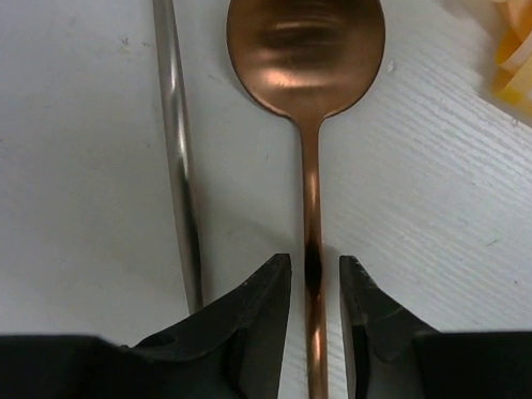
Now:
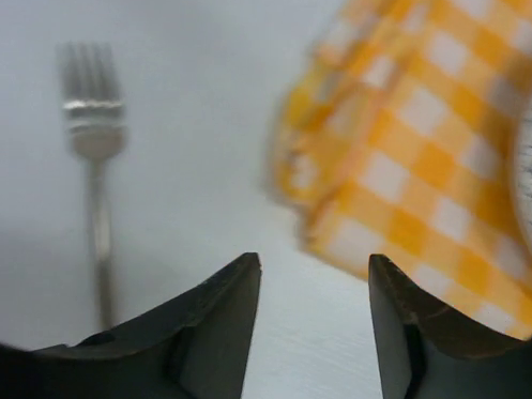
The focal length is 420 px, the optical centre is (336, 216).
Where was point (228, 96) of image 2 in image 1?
out of view
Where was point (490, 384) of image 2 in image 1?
on the gripper
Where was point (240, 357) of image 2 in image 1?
on the gripper
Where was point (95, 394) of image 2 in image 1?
on the gripper
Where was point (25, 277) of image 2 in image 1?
[69, 106]
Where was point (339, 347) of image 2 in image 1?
[523, 253]
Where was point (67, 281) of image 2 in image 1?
[126, 117]
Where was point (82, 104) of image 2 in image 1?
out of view
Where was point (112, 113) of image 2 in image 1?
out of view
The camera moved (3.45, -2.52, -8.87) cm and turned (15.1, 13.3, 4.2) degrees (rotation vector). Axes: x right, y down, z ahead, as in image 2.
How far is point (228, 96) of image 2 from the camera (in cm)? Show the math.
Match in image 1: out of view, so can't triangulate
Depth ≈ 24.5 cm
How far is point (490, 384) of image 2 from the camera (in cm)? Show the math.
Match in image 1: it moves with the camera, so can't triangulate
Depth ≈ 4.8 cm
